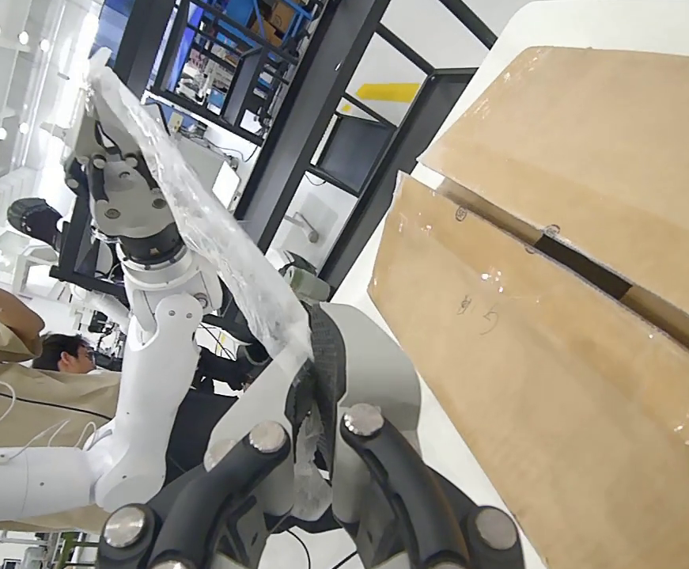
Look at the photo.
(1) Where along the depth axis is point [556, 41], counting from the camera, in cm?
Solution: 50.1 cm.
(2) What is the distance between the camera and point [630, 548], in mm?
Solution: The camera is 151 mm from point [630, 548].
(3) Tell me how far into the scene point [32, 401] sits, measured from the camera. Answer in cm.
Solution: Depth: 59.6 cm.
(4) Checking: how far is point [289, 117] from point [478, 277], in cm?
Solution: About 87.8 cm, straight-line.
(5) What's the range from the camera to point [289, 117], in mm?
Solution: About 998 mm.
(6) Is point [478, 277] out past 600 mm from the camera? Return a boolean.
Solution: false
